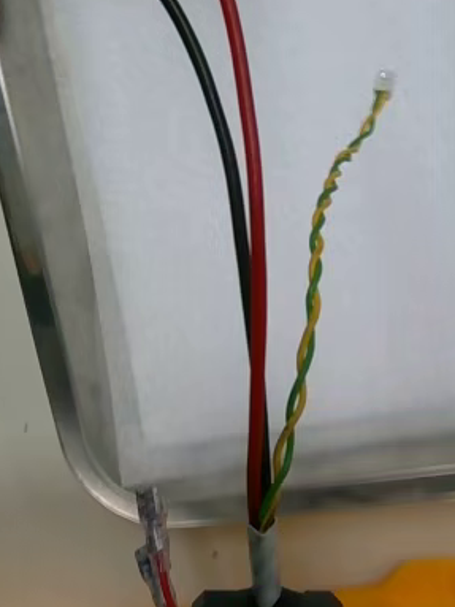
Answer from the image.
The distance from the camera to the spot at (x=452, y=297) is 0.228 meters.
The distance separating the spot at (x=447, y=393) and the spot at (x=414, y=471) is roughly 0.033 meters.
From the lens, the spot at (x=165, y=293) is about 0.249 meters away.
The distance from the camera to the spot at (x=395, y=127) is 0.223 meters.
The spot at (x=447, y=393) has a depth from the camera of 0.233 meters.
